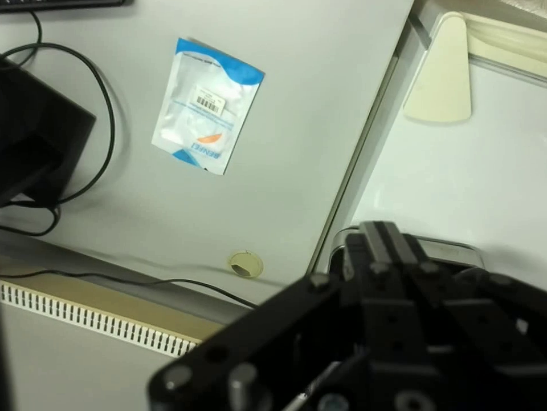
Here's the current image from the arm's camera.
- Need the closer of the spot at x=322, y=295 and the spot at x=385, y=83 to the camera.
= spot at x=322, y=295
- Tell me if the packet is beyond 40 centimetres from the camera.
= Yes.
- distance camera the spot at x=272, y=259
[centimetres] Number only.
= 83.2
